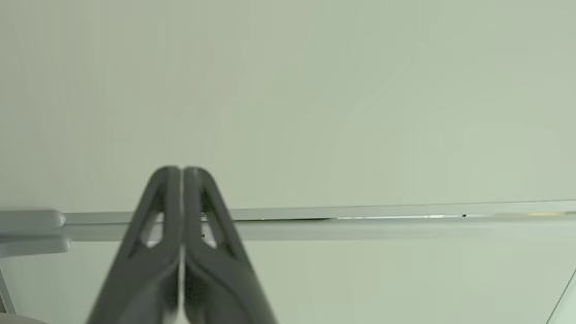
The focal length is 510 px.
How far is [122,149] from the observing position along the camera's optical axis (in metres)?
0.810

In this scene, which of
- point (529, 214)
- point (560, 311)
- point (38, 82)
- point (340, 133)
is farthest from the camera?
point (560, 311)

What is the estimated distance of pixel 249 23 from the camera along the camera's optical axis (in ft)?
2.352

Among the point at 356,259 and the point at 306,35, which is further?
the point at 356,259

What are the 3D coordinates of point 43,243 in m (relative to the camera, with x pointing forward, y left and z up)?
(0.884, 0.459, -0.157)

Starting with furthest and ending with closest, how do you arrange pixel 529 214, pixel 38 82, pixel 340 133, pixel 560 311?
1. pixel 560 311
2. pixel 529 214
3. pixel 340 133
4. pixel 38 82

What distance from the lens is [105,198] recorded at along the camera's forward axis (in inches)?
33.95

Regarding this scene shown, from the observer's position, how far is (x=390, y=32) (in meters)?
0.758

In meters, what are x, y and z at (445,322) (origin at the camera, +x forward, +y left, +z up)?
(1.171, -0.327, -0.342)

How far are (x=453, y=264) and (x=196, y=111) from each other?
599 mm

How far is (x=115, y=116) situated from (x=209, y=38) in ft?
0.653

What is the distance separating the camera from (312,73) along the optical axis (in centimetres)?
78.0

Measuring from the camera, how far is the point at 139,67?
72.9 centimetres

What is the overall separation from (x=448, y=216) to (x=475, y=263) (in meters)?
0.149

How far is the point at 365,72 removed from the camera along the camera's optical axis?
79.1cm

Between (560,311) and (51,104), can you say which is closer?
(51,104)

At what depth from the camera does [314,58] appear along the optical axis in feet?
2.513

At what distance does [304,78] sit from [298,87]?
18mm

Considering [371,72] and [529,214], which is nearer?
[371,72]

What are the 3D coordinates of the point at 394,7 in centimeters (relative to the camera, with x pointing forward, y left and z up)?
(73.7, -14.2, 21.3)

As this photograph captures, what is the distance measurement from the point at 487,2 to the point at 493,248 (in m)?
0.496

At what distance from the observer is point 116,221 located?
0.901 meters

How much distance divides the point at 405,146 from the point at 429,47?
173mm
